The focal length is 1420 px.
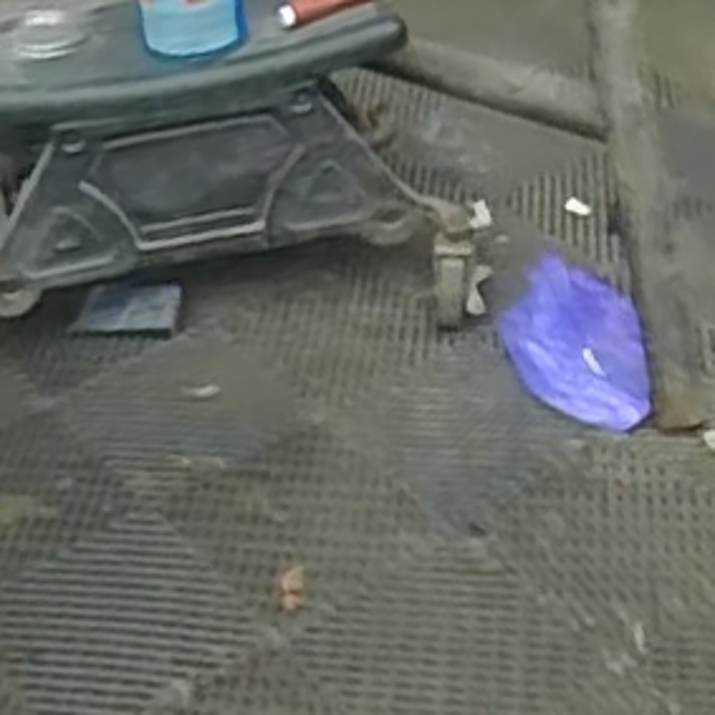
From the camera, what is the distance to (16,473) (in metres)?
1.351

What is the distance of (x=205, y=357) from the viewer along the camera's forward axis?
1.503 metres

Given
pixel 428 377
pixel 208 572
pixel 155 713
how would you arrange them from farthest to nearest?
pixel 428 377, pixel 208 572, pixel 155 713

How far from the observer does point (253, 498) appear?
52.82 inches

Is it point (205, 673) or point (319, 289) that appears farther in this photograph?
point (319, 289)

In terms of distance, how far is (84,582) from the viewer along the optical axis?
1.266m

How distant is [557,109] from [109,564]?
0.589 m

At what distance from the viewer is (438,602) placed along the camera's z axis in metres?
1.226

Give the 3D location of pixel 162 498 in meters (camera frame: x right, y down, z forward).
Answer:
(-0.184, 0.133, 1.336)

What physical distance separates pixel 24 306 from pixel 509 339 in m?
0.505

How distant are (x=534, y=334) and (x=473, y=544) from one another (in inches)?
10.24

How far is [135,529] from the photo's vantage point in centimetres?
130.9

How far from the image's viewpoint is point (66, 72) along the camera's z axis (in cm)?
133.7

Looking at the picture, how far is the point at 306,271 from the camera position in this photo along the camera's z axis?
1.575m

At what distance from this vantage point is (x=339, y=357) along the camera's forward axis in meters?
1.494

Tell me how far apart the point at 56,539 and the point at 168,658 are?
19.3 cm

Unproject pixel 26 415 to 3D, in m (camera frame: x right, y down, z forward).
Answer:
(-0.338, 0.059, 1.436)

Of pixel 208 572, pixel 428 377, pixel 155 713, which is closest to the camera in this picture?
pixel 155 713

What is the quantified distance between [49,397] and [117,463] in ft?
0.435

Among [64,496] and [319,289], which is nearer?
[64,496]

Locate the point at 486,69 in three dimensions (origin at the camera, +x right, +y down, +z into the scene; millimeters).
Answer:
(123, -276, 1372)

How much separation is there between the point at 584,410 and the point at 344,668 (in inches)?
15.08

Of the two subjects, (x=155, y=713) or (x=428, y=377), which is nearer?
(x=155, y=713)
